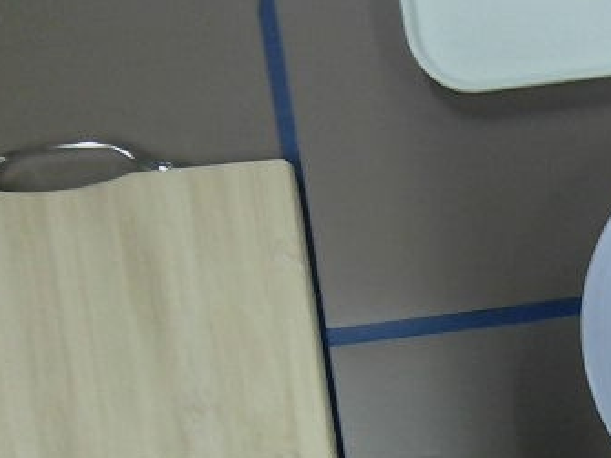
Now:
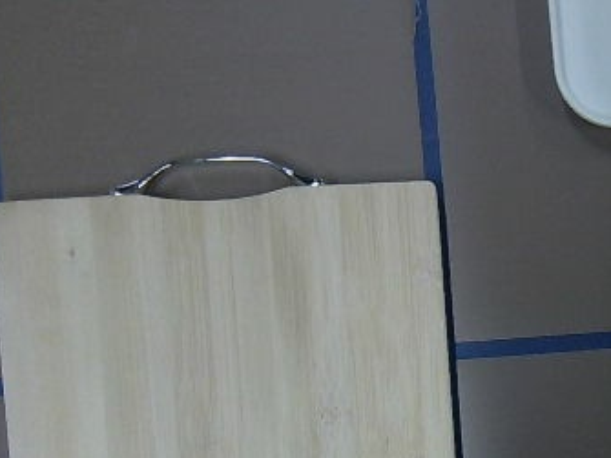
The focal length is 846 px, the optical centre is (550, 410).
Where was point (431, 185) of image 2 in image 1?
[285, 163]
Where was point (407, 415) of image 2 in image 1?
[279, 407]
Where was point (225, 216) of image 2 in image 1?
[72, 210]
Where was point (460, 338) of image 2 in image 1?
[332, 323]
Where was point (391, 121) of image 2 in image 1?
[243, 100]
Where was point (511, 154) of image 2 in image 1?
[372, 128]
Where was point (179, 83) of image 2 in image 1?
[17, 73]
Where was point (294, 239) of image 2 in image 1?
[147, 231]
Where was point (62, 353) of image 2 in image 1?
out of view
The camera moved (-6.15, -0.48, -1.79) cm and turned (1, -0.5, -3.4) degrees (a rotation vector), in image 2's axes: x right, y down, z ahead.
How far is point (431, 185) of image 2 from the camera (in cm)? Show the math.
Same point in image 1: (285, 163)
Lens distortion: small
With the camera's turn undone = (285, 163) rotated by (-1, 0.5, 3.4) degrees = (309, 165)
Shift in x = 309 - 431 = -122 px
Pixels from centre = 309 - 550 = -241 px
Depth = (focal length · move right - pixels from centre · move ahead) / shift = (846 · (-6.15) - (-241) · (-1.79)) / (-122) = (-5202.9 - 431.39) / (-122) = -5634.29 / (-122) = 46.2 cm
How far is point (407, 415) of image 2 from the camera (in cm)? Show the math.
Same point in image 1: (279, 407)
Lens distortion: small
With the camera's turn undone = (279, 407) rotated by (-1, 0.5, 3.4) degrees = (287, 406)
Shift in x = 287 - 407 = -120 px
Pixels from centre = 287 - 550 = -263 px
Depth = (focal length · move right - pixels from centre · move ahead) / shift = (846 · (-6.15) - (-263) · (-1.79)) / (-120) = (-5202.9 - 470.77) / (-120) = -5673.67 / (-120) = 47.3 cm
